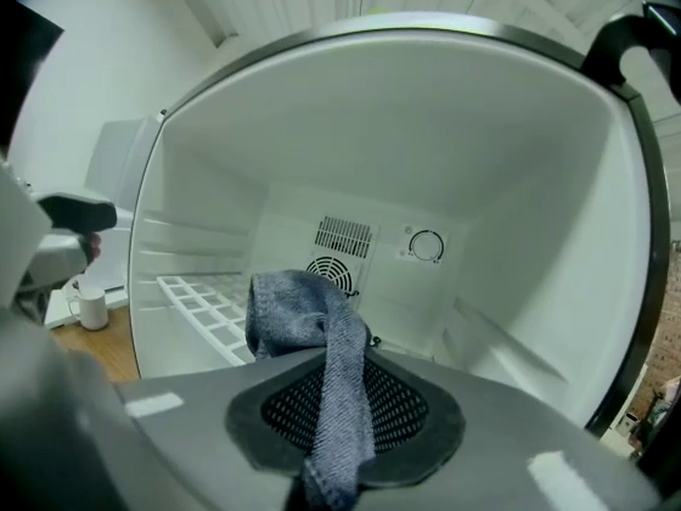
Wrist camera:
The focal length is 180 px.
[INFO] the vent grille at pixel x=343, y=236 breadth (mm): 48
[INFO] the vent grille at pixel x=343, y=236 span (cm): 8.4
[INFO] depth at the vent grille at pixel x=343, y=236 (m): 0.276
